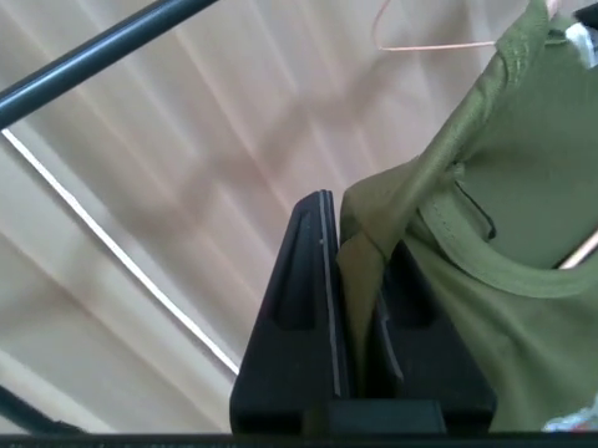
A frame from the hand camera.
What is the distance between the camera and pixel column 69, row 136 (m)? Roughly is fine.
The depth is 0.54 m.

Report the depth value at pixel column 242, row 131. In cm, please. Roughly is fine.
It's about 63 cm away.

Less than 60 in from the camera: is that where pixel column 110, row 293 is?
Yes

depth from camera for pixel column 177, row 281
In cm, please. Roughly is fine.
Close to 68 cm.

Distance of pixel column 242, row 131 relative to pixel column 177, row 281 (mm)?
Around 271 mm.

